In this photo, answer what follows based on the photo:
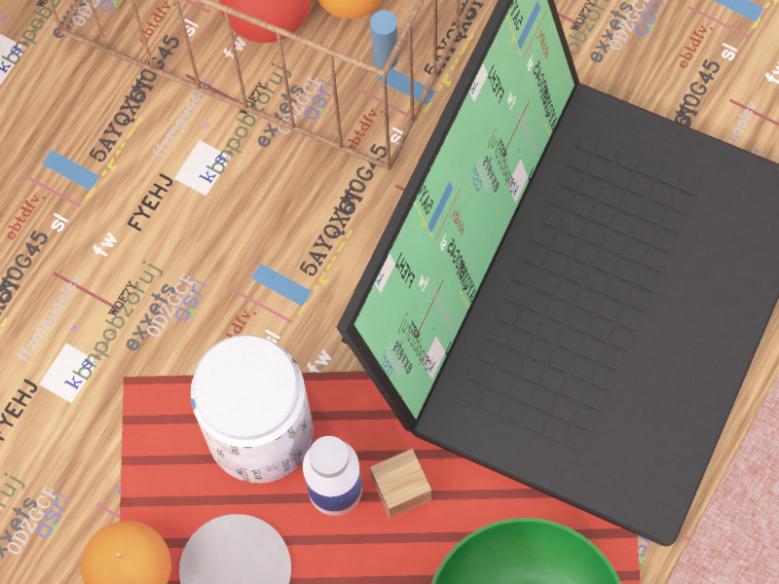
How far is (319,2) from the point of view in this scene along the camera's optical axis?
1.731 m

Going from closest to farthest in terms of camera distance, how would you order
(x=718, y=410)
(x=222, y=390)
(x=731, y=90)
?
(x=222, y=390) < (x=718, y=410) < (x=731, y=90)

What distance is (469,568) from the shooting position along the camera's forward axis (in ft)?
5.171

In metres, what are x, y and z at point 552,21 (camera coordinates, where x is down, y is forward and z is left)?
(-0.221, 1.613, -0.133)

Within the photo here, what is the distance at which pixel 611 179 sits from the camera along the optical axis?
1685 mm

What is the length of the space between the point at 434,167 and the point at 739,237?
1.055 ft

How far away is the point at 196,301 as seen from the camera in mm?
1671

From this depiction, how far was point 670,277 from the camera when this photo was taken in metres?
1.656

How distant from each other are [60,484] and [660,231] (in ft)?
1.783

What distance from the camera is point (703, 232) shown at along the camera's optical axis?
65.71 inches

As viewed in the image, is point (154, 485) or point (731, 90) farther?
point (731, 90)

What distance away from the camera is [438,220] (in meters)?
1.524

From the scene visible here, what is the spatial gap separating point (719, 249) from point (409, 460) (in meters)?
0.323

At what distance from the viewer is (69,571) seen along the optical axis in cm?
159.8

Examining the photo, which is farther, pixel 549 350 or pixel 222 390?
pixel 549 350

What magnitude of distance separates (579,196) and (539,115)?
80mm

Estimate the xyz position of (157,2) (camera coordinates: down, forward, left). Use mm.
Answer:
(-259, 1764, 208)
